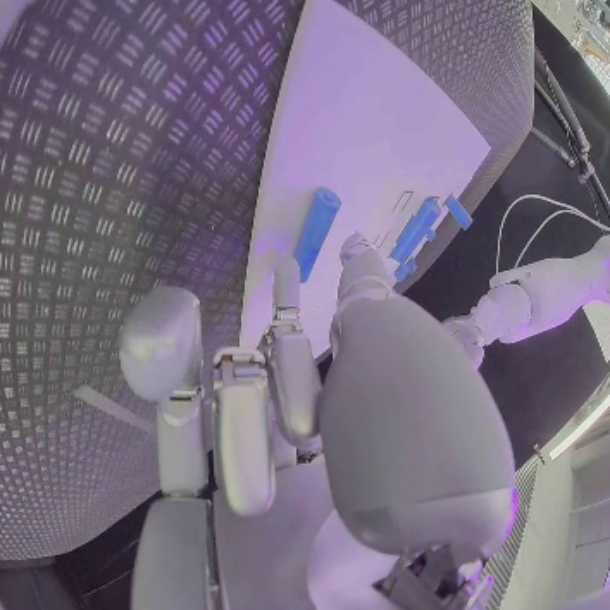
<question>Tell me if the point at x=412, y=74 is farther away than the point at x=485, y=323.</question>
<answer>no</answer>
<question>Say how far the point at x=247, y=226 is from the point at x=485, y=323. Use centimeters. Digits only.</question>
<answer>40.9</answer>
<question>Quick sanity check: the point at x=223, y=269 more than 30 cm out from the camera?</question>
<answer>no</answer>
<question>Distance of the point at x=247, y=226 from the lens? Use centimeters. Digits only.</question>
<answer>13.9</answer>
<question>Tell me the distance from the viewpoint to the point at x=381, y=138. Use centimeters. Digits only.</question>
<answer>13.3</answer>
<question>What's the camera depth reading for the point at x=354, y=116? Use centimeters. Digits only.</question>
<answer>11.2</answer>
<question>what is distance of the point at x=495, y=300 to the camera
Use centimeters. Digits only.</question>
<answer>32.7</answer>
